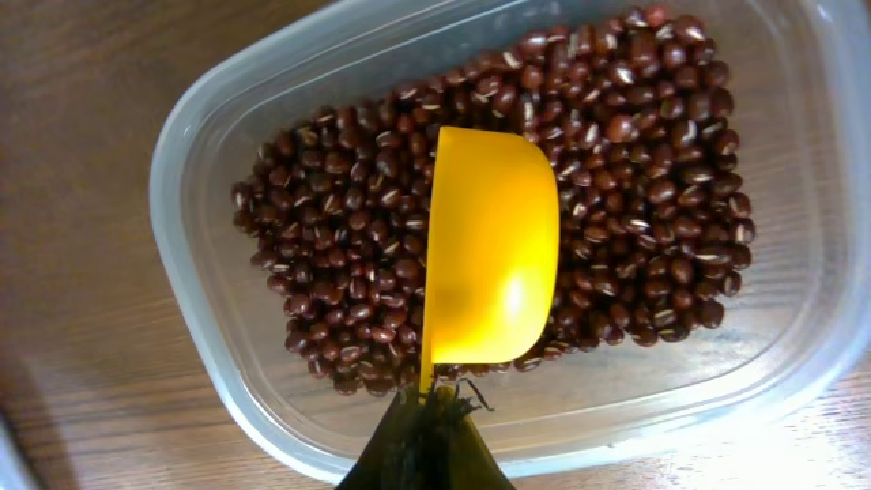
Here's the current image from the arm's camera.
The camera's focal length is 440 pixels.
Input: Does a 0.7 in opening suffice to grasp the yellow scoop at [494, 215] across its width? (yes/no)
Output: No
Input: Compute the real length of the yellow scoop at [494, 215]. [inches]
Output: Approximately 2 in
